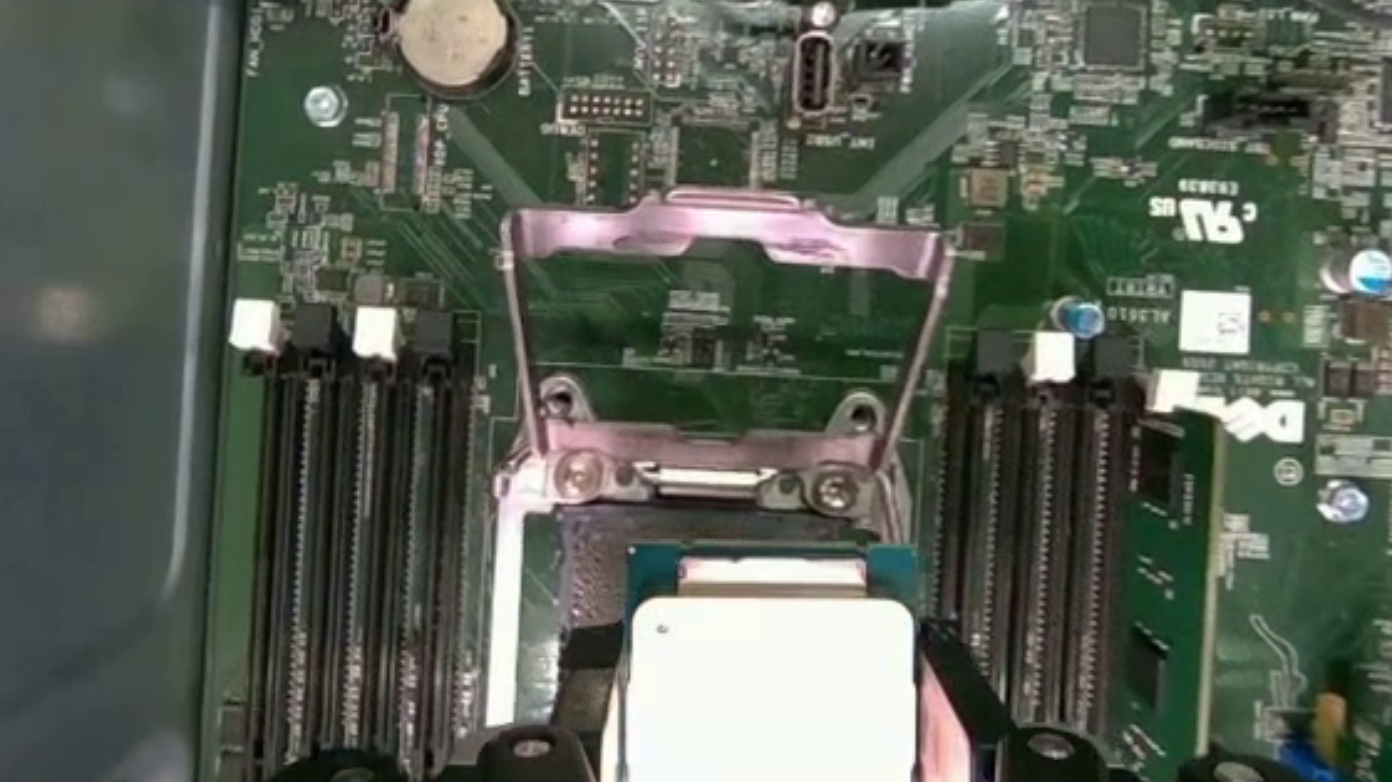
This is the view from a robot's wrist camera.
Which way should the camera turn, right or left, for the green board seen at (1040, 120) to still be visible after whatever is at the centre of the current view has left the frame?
right

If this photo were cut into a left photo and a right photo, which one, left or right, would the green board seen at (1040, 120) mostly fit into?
right

